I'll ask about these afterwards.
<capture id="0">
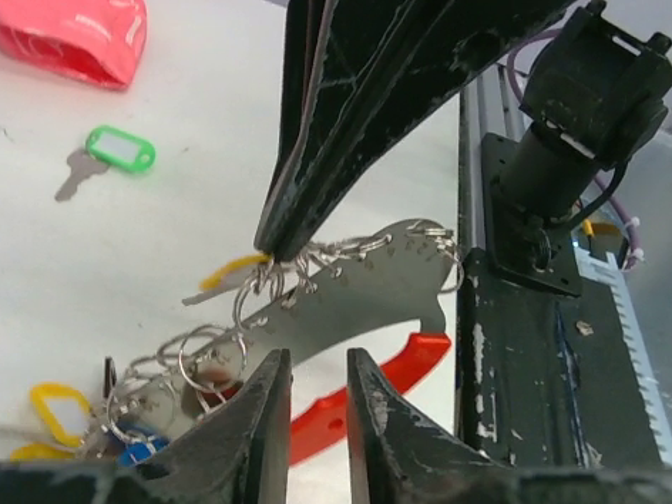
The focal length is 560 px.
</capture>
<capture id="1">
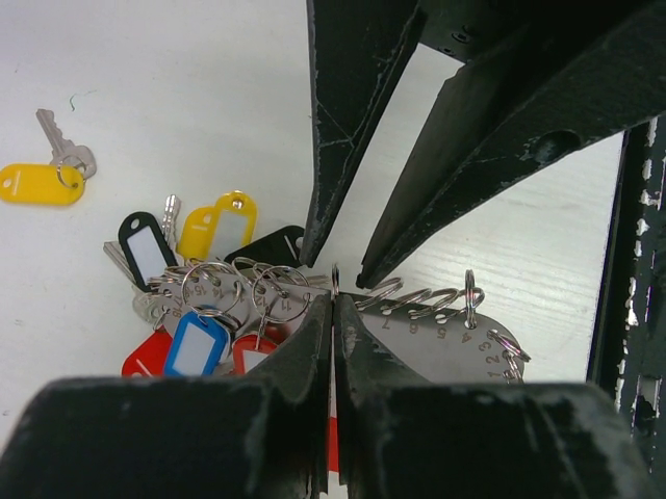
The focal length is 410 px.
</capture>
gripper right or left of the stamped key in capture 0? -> right
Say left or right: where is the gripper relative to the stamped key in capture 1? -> right
